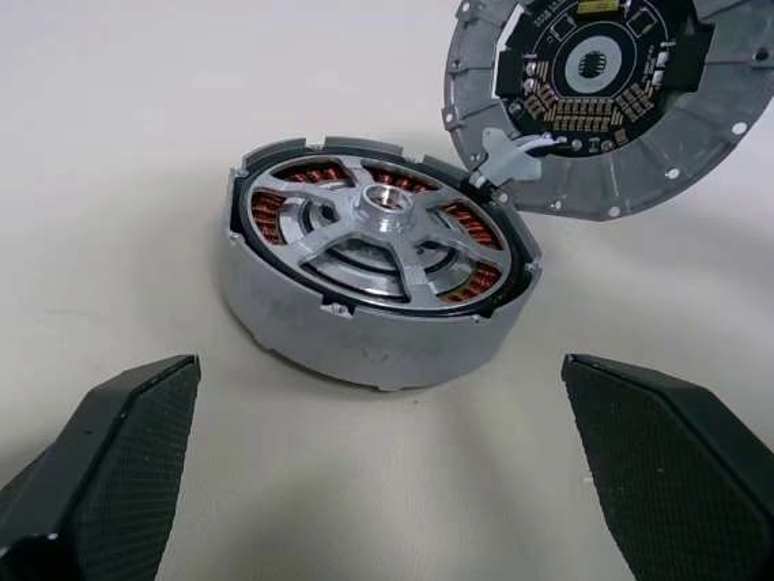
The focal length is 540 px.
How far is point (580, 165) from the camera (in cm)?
15.8
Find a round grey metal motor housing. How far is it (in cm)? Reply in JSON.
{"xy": [373, 268], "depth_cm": 14.6}
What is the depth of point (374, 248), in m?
0.15
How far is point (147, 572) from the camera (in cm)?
8.7
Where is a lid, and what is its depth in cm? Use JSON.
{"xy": [648, 89], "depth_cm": 14.1}
